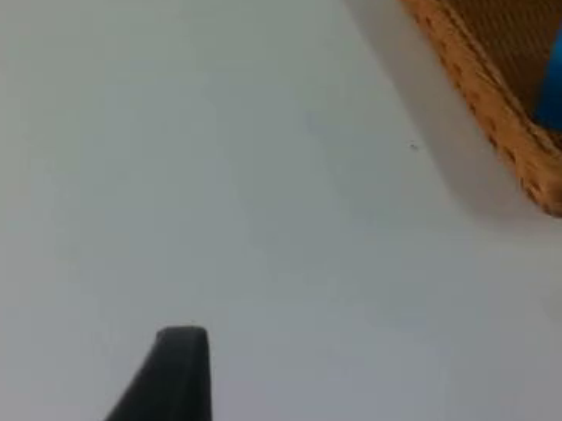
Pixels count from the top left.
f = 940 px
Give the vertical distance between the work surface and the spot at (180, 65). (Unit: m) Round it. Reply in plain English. It's 0.00 m up.
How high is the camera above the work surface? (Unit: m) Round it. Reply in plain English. It's 0.41 m up.
